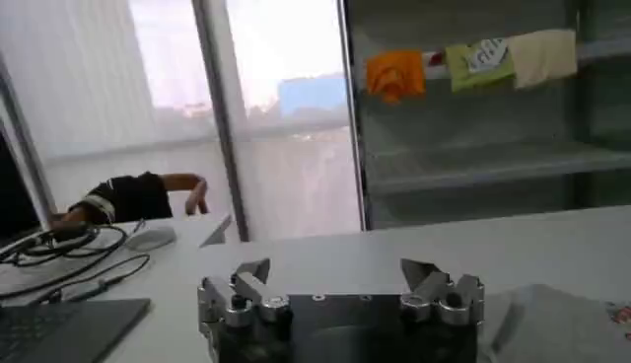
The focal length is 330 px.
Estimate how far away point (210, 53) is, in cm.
165.8
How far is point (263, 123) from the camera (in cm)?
172.7
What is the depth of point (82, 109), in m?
1.826
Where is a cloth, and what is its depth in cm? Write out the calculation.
Pixel: (542, 49)
Opposite edges: (513, 62), (575, 52)
Size in pixels = sqrt((575 - 513)^2 + (62 - 52)^2) = 63 px
Actual size: about 18.5 cm
Depth = focal length * actual size / size in pixels = 330 * 18.5 / 63 = 96.9 cm
